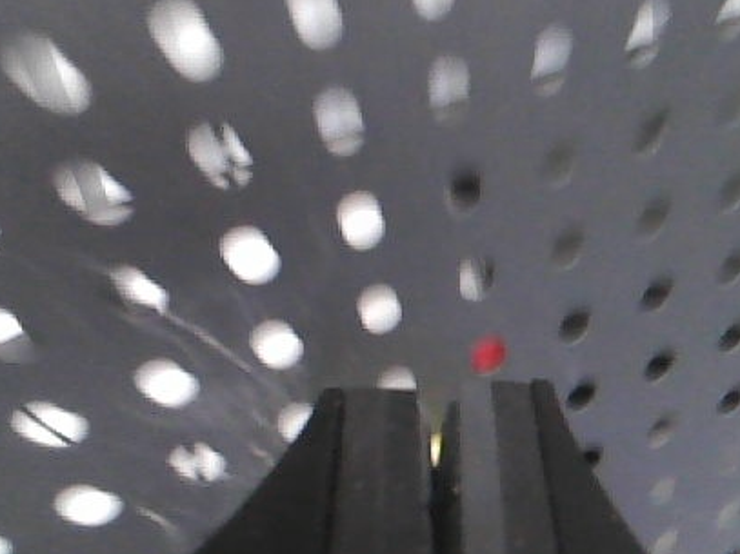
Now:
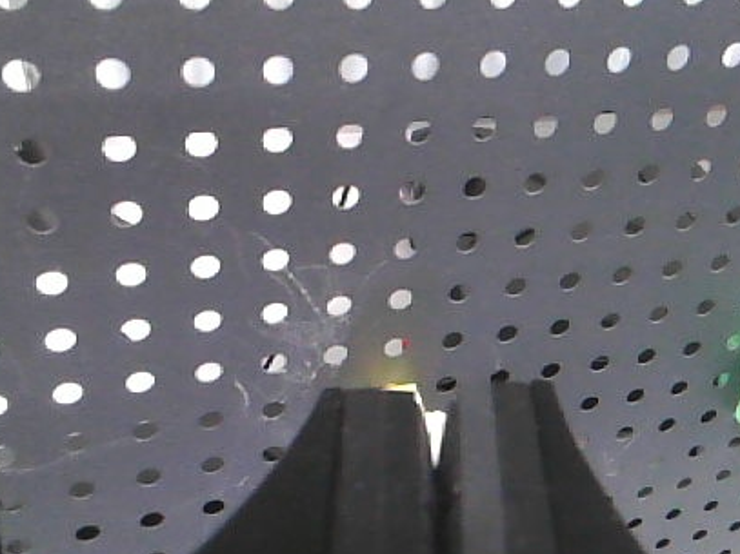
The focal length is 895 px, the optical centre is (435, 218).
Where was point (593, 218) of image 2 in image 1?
[666, 108]
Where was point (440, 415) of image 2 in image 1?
hidden
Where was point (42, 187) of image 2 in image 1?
out of view
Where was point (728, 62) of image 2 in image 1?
out of view
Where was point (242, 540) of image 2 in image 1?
on the gripper
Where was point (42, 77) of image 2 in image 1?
out of view
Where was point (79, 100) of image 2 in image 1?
out of view
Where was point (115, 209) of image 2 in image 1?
out of view
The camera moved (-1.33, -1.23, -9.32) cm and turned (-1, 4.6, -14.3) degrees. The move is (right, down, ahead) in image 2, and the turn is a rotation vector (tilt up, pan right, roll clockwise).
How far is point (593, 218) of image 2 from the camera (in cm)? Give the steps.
Match in image 1: (666, 108)
Lens distortion: small
With the camera's turn undone = (666, 108) rotated by (1, -4.6, 14.3) degrees = (613, 145)
Parallax in y = 145 - 218 = -73 px
Pixels from centre = 145 - 218 = -73 px
Depth = (focal length * move down - pixels from centre * move ahead) / parallax = (895 * (-1.23) - (-73) * (-9.32)) / (-73) = (-1100.85 - 680.36) / (-73) = -1781.21 / (-73) = 24.4 cm
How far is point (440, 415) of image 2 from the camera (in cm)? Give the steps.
Match in image 1: hidden, so can't triangulate
Depth ~ 25.3 cm
